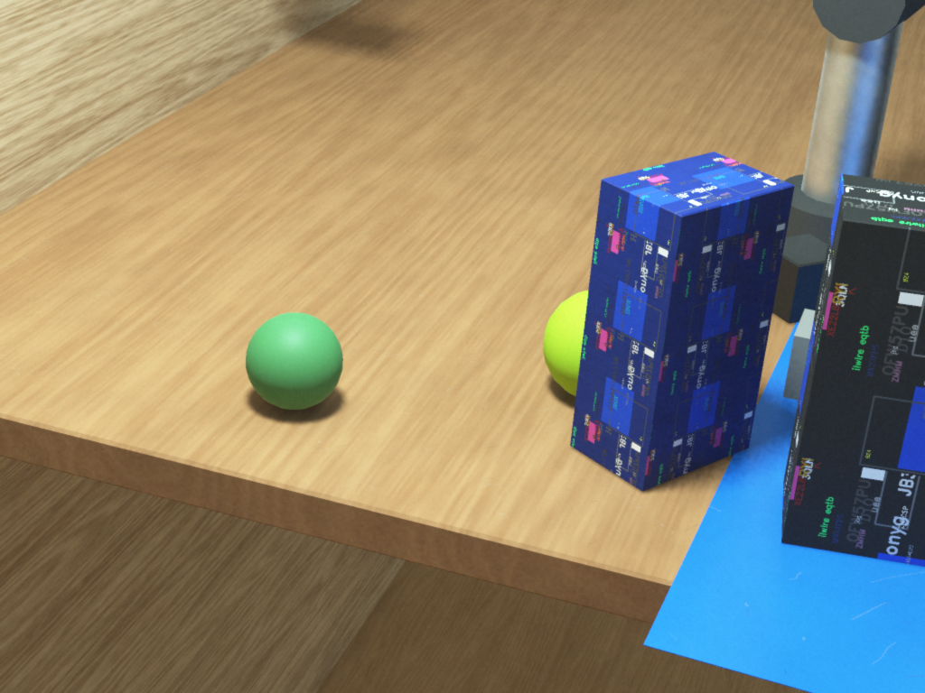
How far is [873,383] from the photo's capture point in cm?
82.8

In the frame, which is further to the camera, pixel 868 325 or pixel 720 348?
pixel 720 348

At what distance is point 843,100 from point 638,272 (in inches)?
16.14

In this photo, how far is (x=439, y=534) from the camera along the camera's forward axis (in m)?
0.875

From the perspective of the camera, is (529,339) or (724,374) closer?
(724,374)

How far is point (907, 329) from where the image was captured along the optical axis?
2.664 feet

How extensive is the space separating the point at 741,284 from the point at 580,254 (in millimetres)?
325

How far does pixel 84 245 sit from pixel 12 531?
0.285 m

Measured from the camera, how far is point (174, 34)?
1402 mm

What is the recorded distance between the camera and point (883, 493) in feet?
2.801

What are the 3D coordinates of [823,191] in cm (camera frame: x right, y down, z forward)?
(27.6, -11.8, 124.4)

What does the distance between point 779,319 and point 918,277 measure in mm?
336

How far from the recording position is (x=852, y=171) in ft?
4.041

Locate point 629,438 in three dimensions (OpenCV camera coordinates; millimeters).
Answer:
(93, 52, 914)

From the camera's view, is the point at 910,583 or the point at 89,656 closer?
the point at 910,583

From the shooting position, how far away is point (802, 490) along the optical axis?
2.829 feet

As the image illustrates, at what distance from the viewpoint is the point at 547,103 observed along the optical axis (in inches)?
60.13
